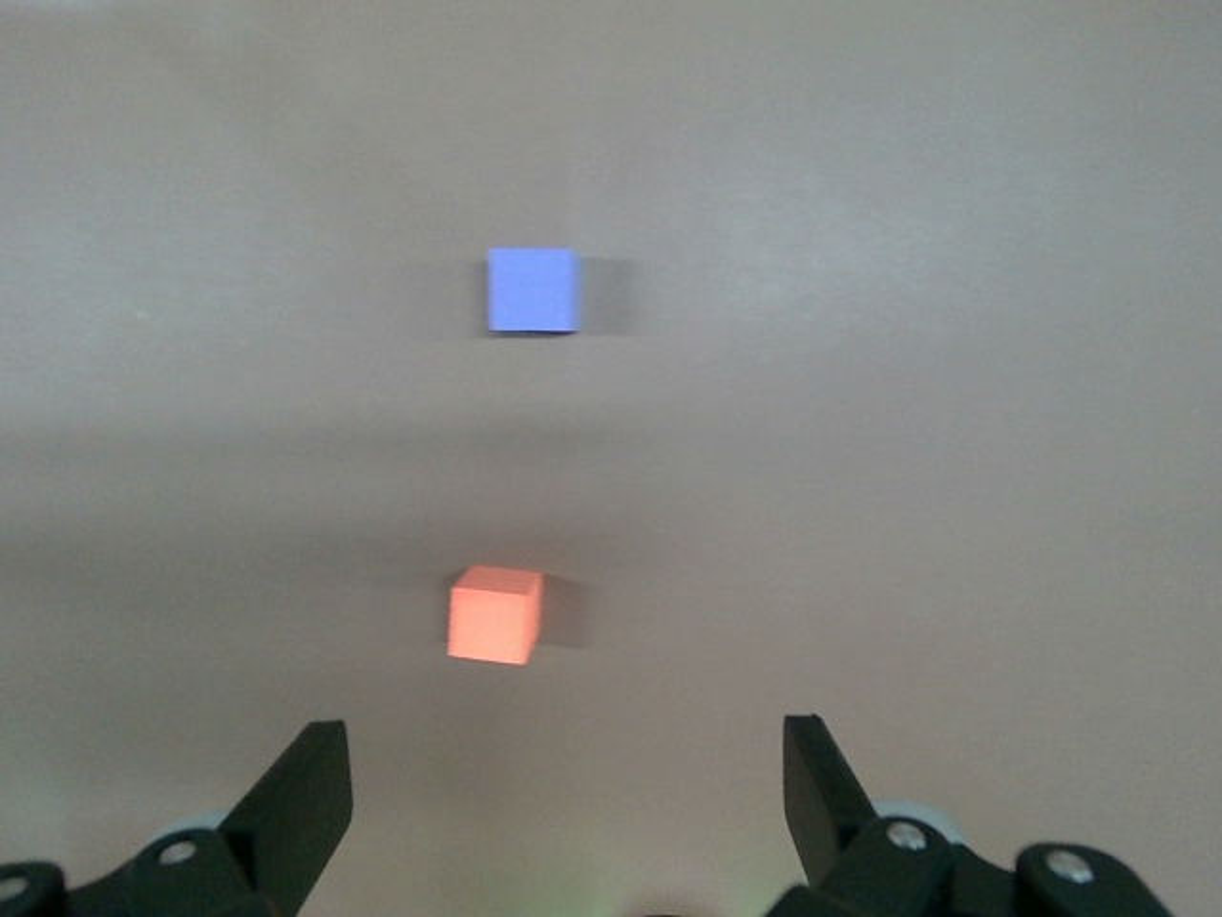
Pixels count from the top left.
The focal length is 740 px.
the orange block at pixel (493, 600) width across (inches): 2.9
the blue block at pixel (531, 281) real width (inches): 2.6
